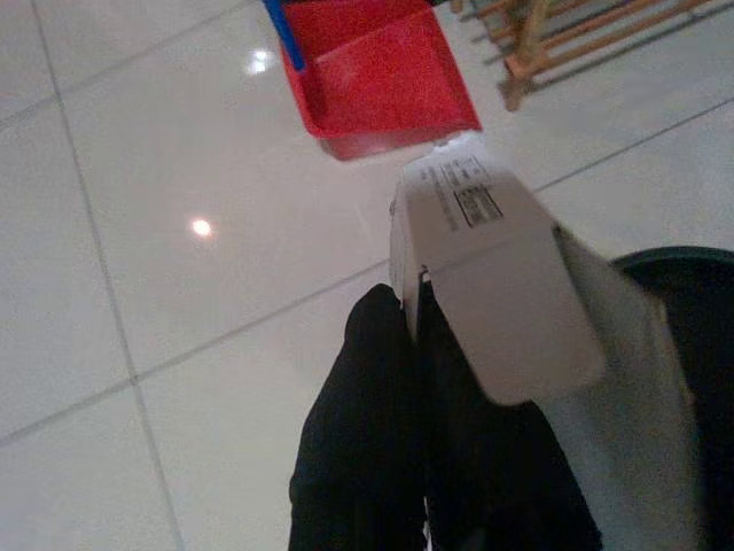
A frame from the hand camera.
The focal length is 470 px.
lens-to-point at [553, 440] distance - 6 cm
the point at [444, 262]-the point at [651, 24] closer to camera - The point at [444, 262]
closest to lens, the white carton seen at [493, 288] or the point at [37, 71] - The white carton seen at [493, 288]
